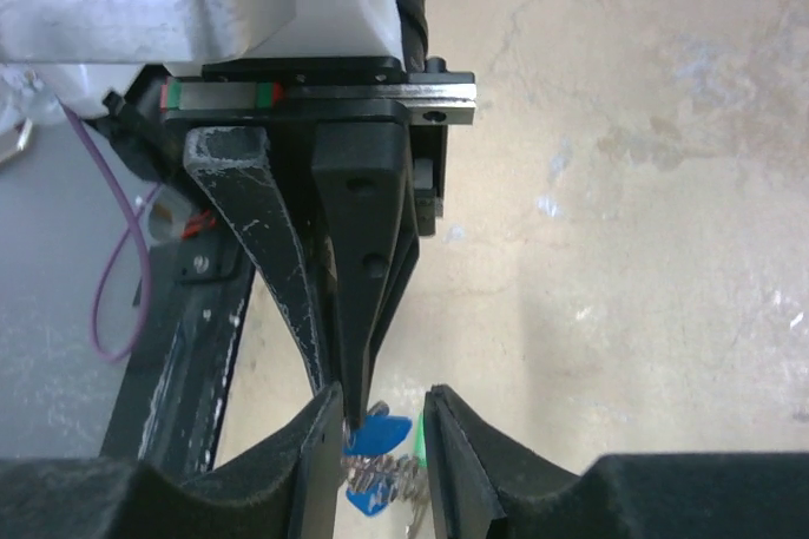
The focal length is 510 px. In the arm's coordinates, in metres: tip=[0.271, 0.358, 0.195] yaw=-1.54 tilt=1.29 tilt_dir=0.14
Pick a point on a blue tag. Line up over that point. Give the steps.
Blue tag: pixel (382, 433)
Where the gripper would land: (502, 461)
Gap right in the picture ≈ -0.025 m
Gap up in the picture ≈ -0.003 m
Picture right, in the arm's axes = (cos(yaw), sin(yaw)) = (cos(-1.54), sin(-1.54)) = (0.031, -1.000)
Picture up, in the arm's axes = (-sin(yaw), cos(yaw)) = (1.000, 0.031)
Move = gap right * picture right + gap up * picture up = -0.025 * (0.031, -1.000) + (-0.003) * (1.000, 0.031) = (-0.004, 0.025) m
Target = tip + move = (0.271, 0.358) + (-0.004, 0.025) = (0.267, 0.383) m
Distance to move = sqrt((-0.004)^2 + 0.025^2) = 0.025 m
Lined up already (within 0.02 m)? 0.025 >= 0.02, so no
